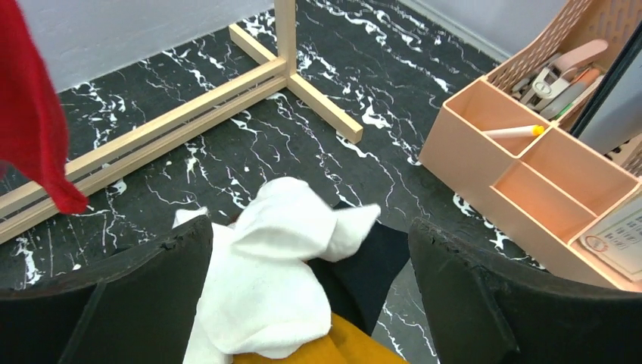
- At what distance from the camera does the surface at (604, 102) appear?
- about 10.7 inches
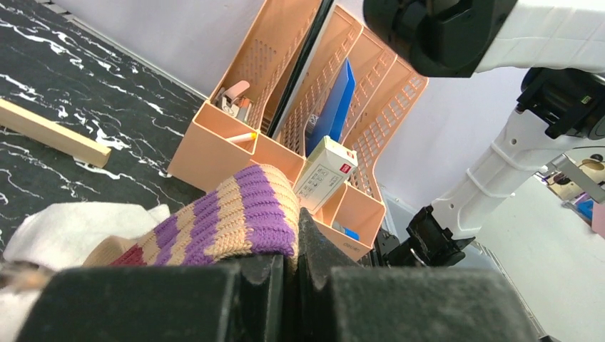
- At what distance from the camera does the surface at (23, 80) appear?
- about 14.9 inches
